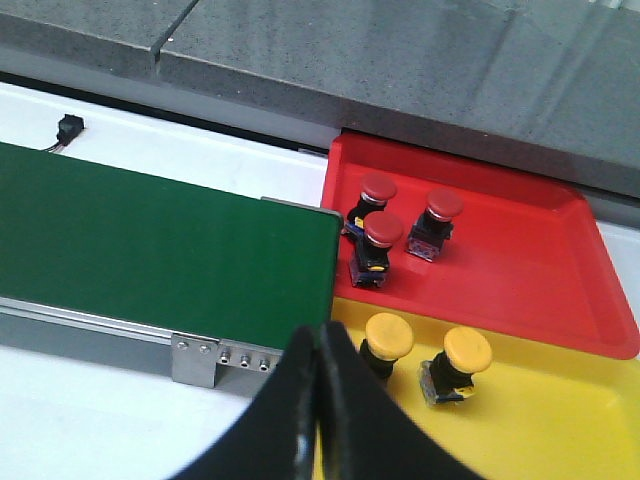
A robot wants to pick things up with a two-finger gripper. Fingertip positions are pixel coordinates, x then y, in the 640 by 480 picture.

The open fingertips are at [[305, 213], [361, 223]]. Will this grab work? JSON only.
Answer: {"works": false, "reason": "finger_hits_object"}

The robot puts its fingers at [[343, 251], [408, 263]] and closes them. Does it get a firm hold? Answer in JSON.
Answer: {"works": true}

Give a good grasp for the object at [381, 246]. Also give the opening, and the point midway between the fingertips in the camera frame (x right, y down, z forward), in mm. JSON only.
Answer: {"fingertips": [[347, 244], [404, 251]], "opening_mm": 57, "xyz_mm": [57, 19, 470]}

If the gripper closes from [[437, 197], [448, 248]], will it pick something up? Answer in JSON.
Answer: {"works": true}

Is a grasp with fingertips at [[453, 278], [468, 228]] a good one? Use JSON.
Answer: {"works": false, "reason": "slips"}

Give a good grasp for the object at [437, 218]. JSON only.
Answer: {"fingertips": [[410, 209], [461, 234]]}

